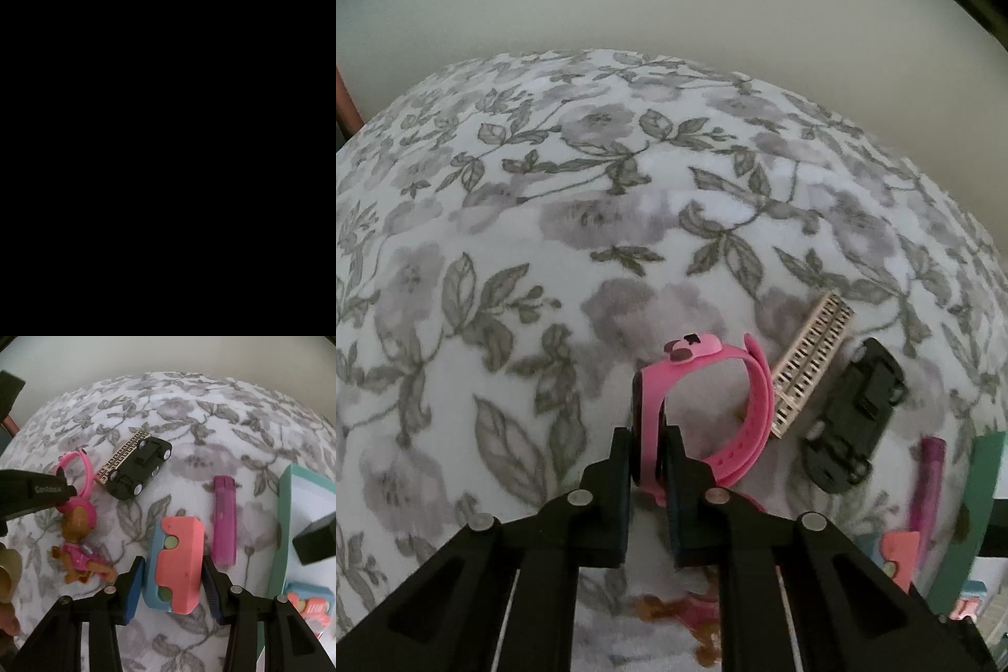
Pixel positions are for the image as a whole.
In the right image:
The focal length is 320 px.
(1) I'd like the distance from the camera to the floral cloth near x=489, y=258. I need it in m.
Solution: Depth: 0.157 metres.
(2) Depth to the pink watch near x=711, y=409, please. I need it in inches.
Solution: Roughly 5.5 inches.
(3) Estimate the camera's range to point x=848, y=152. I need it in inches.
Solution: I'd estimate 9.0 inches.
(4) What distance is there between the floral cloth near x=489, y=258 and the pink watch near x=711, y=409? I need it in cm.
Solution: Around 14.5 centimetres, point to point.
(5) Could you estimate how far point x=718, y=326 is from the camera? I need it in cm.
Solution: Looks like 15.3 centimetres.
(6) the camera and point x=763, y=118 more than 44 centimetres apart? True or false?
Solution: False.
